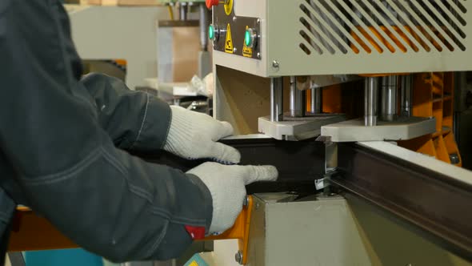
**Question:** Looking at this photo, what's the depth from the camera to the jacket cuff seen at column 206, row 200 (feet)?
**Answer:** 5.4

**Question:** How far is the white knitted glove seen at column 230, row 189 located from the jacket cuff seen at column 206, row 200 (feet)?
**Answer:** 0.2

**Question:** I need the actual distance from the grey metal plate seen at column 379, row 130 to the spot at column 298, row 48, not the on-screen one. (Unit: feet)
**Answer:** 0.7

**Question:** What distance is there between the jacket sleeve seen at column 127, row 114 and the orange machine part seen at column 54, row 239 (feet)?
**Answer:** 0.8

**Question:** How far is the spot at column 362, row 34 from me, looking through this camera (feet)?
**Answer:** 5.8

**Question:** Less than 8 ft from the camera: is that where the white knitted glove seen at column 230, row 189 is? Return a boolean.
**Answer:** True

